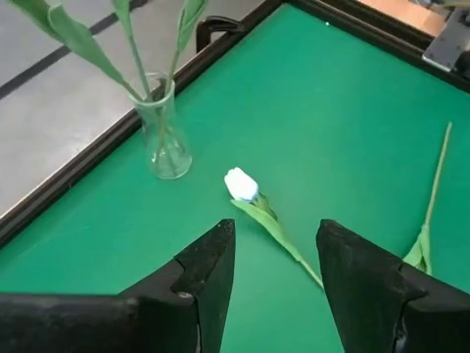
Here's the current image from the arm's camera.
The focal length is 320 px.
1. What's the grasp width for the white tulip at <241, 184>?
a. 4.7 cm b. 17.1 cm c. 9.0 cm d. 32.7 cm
a. 4.7 cm
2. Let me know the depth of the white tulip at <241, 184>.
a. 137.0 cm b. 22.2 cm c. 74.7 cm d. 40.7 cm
d. 40.7 cm
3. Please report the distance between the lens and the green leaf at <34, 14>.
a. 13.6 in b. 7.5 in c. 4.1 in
b. 7.5 in
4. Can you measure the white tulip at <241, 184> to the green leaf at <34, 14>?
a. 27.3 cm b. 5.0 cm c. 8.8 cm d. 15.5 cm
a. 27.3 cm
